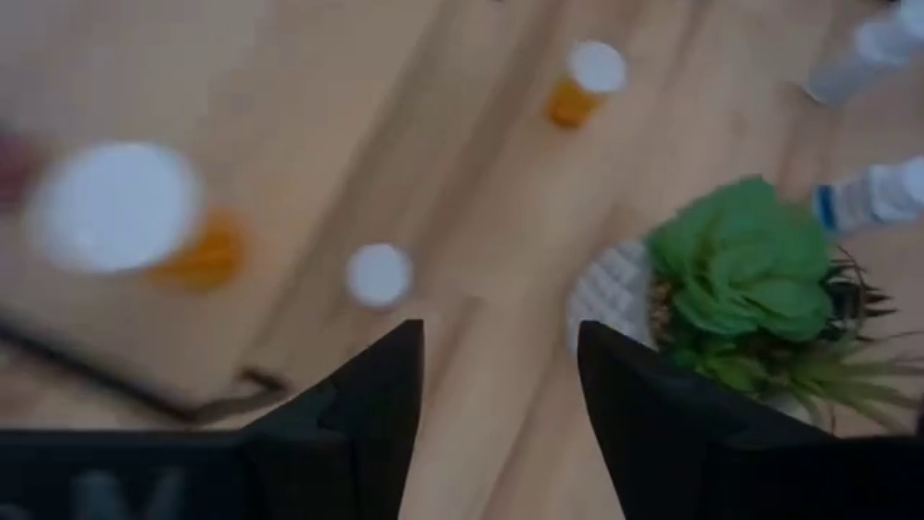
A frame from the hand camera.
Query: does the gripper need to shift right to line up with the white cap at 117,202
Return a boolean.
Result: False
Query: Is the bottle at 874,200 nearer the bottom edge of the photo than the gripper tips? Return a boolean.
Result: False
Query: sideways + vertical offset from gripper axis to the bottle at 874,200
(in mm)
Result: right by 330 and down by 26
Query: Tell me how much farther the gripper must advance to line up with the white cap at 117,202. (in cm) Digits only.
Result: 5.3
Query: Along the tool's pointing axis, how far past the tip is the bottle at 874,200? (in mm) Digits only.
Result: 286
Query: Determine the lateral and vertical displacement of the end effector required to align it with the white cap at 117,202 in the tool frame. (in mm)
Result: left by 125 and up by 22
